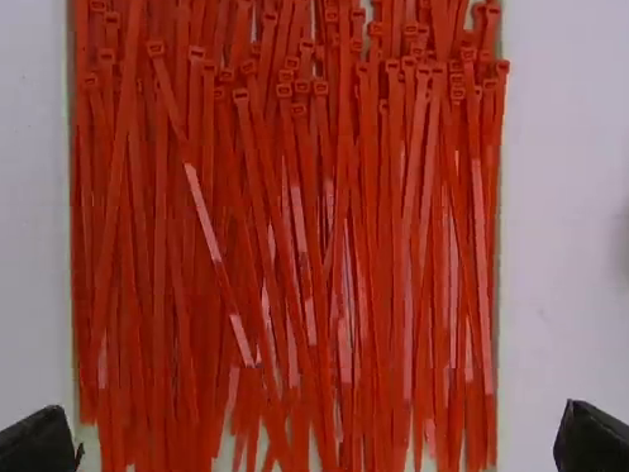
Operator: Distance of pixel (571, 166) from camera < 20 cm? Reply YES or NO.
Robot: NO
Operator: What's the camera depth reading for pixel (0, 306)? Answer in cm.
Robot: 27 cm
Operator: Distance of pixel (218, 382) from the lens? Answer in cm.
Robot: 29 cm
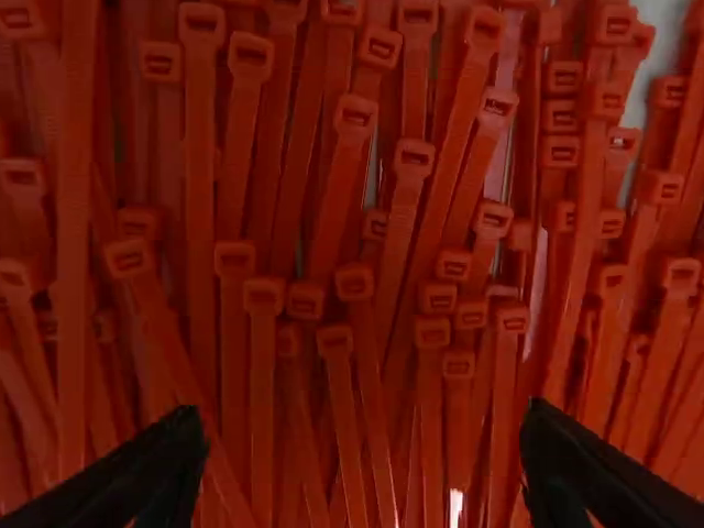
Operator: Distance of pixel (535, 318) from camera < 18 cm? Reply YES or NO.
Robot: YES
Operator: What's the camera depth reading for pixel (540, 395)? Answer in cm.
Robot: 12 cm
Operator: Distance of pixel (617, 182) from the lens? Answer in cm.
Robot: 11 cm
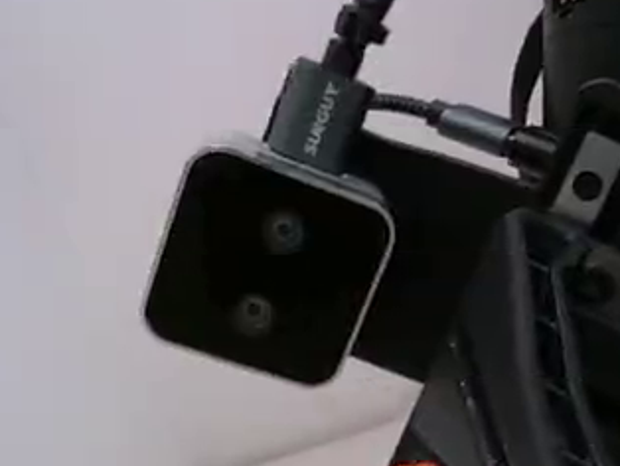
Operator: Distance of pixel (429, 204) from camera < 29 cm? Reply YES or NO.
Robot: YES
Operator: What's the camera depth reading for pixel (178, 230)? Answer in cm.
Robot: 15 cm
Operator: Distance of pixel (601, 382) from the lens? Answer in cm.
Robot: 12 cm
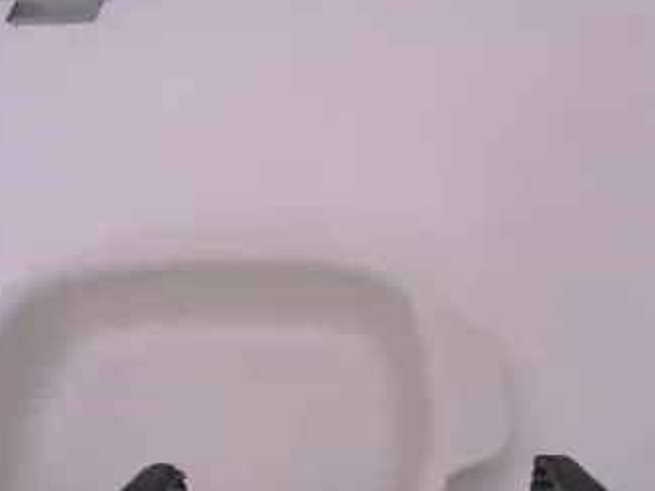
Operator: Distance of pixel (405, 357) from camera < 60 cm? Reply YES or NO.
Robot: YES
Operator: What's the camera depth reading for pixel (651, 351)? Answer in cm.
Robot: 34 cm
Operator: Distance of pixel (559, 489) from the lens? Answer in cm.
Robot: 8 cm
